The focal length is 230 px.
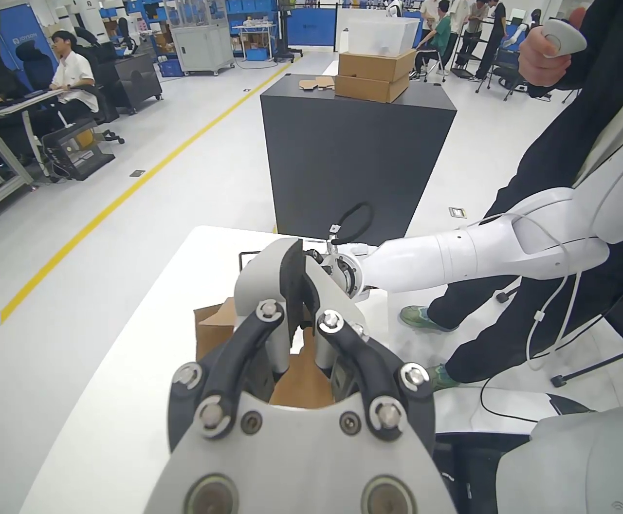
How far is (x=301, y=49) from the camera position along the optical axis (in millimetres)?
6152

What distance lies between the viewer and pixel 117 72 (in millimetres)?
3013

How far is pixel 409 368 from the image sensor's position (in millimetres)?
72

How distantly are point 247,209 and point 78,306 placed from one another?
4.056 feet

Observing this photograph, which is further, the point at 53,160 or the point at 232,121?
the point at 232,121

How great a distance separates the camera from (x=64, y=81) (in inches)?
83.45

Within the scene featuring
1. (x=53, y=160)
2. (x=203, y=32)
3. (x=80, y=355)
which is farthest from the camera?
(x=203, y=32)

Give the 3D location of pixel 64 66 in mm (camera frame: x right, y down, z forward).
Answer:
(-2470, -1998, 2092)

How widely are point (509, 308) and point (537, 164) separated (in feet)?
1.338

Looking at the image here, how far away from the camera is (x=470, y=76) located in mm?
4501

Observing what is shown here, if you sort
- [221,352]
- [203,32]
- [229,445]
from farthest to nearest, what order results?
1. [203,32]
2. [221,352]
3. [229,445]

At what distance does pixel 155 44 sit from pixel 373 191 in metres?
6.519

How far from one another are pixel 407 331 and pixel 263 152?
2195 millimetres

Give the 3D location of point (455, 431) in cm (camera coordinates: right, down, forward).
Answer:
(45.3, 50.8, 65.6)

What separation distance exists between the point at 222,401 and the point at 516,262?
1.310ft

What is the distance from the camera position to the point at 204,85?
14.086 feet

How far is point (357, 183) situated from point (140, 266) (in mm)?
1424

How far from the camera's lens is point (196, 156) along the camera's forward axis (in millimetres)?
2428

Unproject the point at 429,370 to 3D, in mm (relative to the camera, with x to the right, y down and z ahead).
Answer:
(568, 498, 1034)

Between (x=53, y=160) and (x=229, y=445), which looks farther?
(x=53, y=160)

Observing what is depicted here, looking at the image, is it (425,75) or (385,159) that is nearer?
(385,159)

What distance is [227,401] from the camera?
0.198 ft

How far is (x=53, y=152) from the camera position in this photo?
200.3 centimetres
